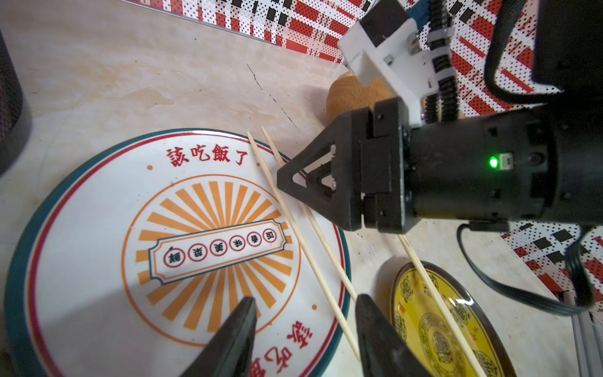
> Would a 90 mm advance of the TCP along its approach vector fall short of the tan stick near (x=331, y=301)? (Y/N)
N
> How far does the white sunburst plate near (x=160, y=234) sit to either side of the jaws, in millimetres?
100 mm to the left
> How far should you strafe to line up with the tan stick near (x=331, y=301), in millimetres?
20 mm to the right
> In the end effector's frame, what displacement reaches the yellow dish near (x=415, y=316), in millimetres?
109 mm to the right / 114 mm down / 70 mm forward
